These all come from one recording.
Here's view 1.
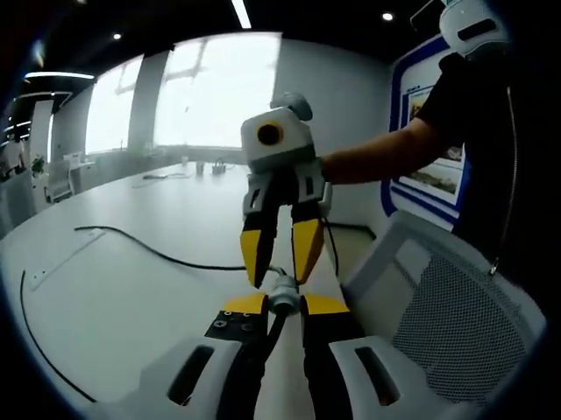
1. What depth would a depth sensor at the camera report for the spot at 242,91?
6.5 ft from the camera.
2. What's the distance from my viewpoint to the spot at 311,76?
Roughly 6.1 ft.
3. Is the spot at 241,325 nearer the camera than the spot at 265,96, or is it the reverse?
The spot at 241,325 is nearer.
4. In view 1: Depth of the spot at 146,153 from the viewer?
Roughly 7.2 ft.
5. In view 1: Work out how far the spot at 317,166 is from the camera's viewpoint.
Close to 0.6 ft.
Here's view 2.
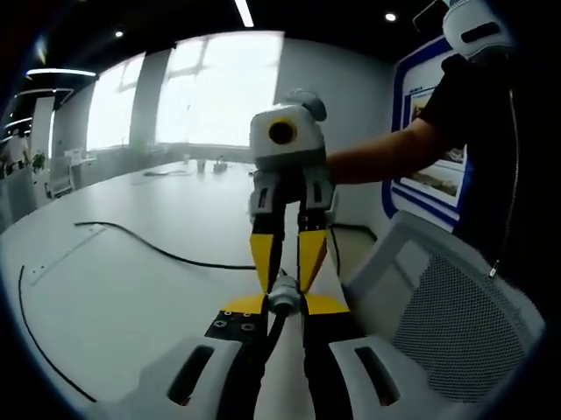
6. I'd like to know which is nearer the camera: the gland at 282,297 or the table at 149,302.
That would be the gland.
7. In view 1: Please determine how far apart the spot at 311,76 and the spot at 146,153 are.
It's about 8.6 ft.
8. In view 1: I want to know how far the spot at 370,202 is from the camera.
The spot at 370,202 sits about 7.8 ft away.
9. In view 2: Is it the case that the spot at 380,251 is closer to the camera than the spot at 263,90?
Yes
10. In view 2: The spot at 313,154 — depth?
Depth: 0.6 ft.
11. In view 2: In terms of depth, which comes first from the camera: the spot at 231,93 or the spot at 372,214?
The spot at 231,93 sits closer.
